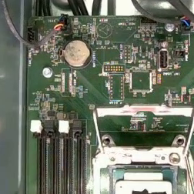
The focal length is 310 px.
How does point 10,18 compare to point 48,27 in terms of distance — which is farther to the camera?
point 48,27

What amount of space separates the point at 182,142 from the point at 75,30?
118 mm

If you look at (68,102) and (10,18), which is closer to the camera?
(10,18)

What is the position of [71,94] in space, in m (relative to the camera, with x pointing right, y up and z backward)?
(-0.019, 0.002, -0.239)

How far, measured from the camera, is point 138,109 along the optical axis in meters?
0.23

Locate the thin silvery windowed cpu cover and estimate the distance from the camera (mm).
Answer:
(144,110), 227 mm

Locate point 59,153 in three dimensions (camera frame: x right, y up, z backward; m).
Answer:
(-0.028, -0.043, -0.239)

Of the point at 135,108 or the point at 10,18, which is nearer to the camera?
the point at 10,18

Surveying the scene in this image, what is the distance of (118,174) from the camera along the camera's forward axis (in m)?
0.23

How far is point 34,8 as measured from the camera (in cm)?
25.4

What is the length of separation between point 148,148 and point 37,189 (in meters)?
0.09

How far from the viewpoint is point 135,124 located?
232 mm

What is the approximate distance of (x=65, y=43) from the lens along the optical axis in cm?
23.3

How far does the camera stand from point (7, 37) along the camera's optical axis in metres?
0.22

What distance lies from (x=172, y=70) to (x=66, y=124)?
89 mm

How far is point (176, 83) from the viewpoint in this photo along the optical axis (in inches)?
8.97

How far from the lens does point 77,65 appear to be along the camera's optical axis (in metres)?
0.23

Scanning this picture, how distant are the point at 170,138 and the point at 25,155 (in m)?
0.11
